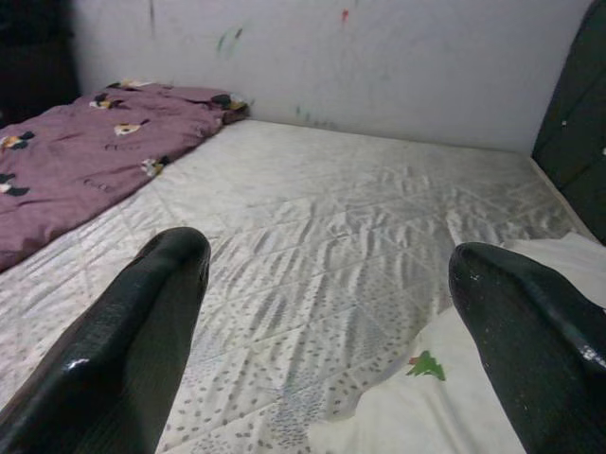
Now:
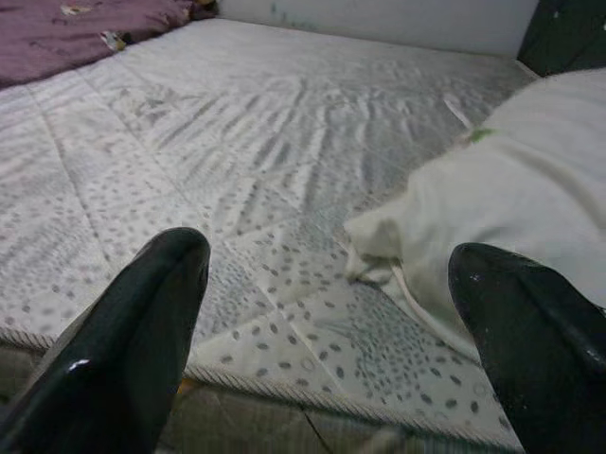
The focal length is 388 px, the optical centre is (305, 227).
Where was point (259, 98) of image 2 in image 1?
[269, 236]
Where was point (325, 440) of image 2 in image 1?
out of view
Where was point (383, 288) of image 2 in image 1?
out of view
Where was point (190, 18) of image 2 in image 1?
[223, 123]
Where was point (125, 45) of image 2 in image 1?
[162, 167]
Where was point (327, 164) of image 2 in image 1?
[315, 327]
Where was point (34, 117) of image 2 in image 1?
[78, 272]
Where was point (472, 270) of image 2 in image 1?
on the gripper
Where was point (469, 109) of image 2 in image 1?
[469, 233]
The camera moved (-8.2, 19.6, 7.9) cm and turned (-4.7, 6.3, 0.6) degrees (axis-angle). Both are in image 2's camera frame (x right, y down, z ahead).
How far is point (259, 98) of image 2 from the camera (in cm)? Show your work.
In image 1: (269, 236)
Lens distortion: small
With the camera's turn undone = (269, 236) rotated by (4.7, -6.3, -0.6) degrees = (225, 205)
Disparity in y = 205 − 98 = 107 px
Pixels from centre = 205 − 227 = -22 px
Depth = (focal length × move down − pixels from centre × move ahead) ÷ disparity = (388 × 19.6 − (-22) × 7.9) ÷ 107 = (7604.8 − (-173.8)) ÷ 107 = 7778.6 ÷ 107 = 72.7 cm
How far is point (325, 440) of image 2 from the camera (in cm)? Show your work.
In image 1: out of view, so can't triangulate
Depth ≈ 26.0 cm
